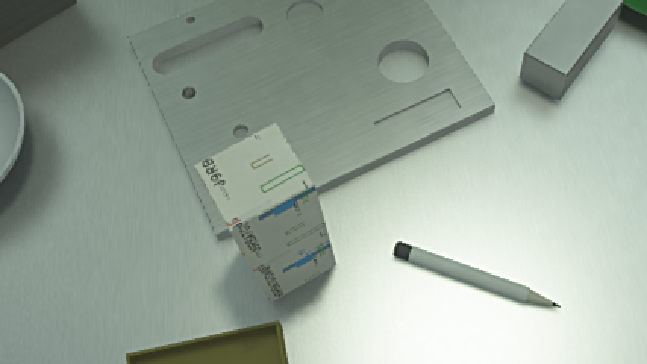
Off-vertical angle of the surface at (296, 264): 0°
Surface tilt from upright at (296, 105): 90°
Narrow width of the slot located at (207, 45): 21 millimetres
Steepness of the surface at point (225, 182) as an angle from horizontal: 0°
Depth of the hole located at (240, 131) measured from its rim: 5 millimetres
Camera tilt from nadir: 27°
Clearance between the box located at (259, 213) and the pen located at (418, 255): 37 millimetres
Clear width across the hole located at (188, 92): 10 millimetres
